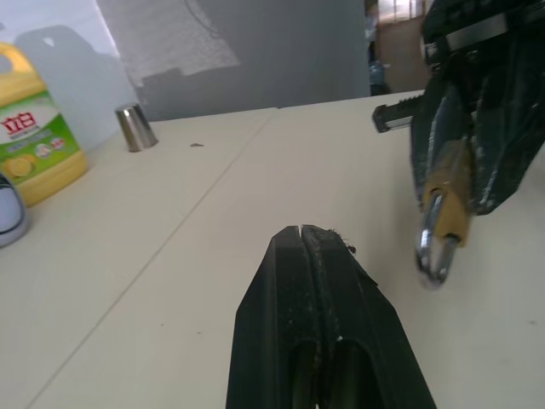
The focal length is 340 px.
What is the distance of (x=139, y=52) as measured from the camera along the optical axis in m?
0.694

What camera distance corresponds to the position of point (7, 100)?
440 millimetres

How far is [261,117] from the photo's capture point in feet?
1.940

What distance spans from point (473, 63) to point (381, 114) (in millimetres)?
47

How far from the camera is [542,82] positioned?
0.111 meters

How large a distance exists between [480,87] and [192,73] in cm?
68.0

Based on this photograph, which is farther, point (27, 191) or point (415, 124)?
point (27, 191)

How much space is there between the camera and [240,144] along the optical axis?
0.502m

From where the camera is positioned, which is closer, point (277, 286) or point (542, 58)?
point (277, 286)

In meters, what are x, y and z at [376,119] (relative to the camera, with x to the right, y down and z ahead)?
(0.052, -0.044, 0.165)

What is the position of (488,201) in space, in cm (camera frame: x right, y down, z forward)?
(6.1, -0.2, 9.4)

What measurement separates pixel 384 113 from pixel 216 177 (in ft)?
0.949

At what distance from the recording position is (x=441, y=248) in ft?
0.282

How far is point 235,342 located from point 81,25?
773mm

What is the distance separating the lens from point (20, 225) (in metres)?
0.398

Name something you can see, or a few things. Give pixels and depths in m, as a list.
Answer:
- padlock (449, 205): 0.087 m

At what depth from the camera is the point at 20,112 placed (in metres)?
0.452

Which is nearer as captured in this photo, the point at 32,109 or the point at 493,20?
the point at 493,20
